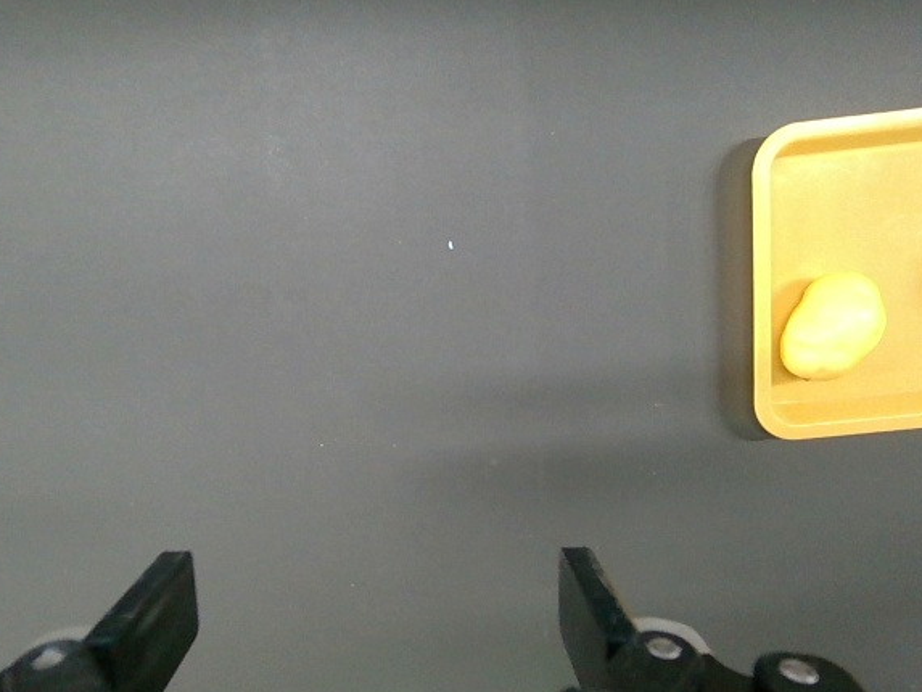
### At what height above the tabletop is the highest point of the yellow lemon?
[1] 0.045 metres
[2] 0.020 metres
1

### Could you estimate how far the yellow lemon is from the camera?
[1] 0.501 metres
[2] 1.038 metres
1

